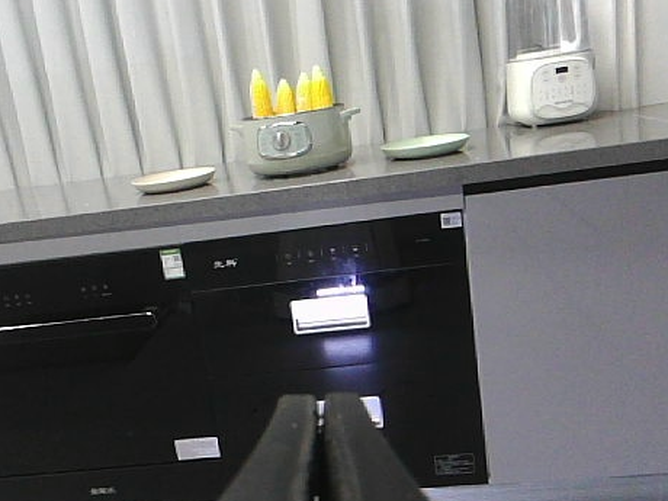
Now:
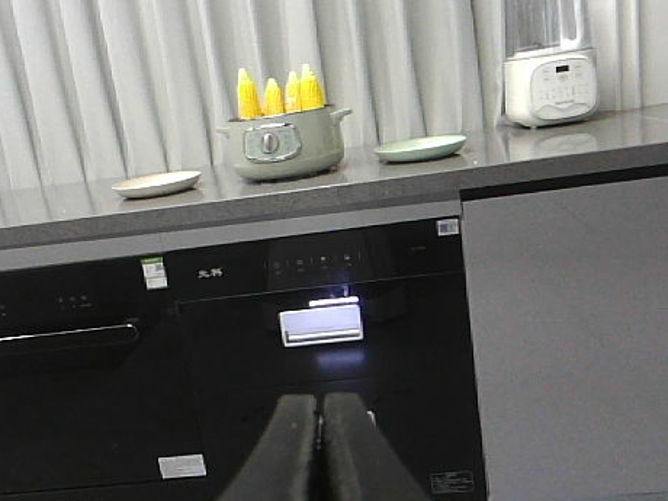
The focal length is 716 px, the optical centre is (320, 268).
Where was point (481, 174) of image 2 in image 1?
[483, 170]
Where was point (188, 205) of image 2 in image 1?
[203, 199]
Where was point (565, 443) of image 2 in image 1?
[563, 427]
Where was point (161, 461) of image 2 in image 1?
[177, 443]
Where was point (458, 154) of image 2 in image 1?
[461, 151]
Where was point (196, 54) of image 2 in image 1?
[210, 56]
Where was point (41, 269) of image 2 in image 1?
[65, 260]
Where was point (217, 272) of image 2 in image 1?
[231, 263]
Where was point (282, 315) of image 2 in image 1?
[293, 304]
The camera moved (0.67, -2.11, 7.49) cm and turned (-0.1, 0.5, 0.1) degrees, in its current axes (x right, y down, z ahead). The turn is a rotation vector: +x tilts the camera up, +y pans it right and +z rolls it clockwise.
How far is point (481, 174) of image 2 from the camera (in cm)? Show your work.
In image 1: (483, 170)
Lens distortion: small
Without the rotation = (483, 170) rotated by (0.1, -0.5, -0.1) degrees = (476, 169)
Disparity in x = 476 - 481 = -5 px, too small to triangulate
Depth ≈ 132.8 cm
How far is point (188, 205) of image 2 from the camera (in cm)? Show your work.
In image 1: (203, 199)
Lens distortion: small
Without the rotation = (203, 199) rotated by (0.1, -0.5, -0.1) degrees = (196, 198)
Disparity in x = 196 - 188 = 8 px, too small to triangulate
Depth ≈ 139.6 cm
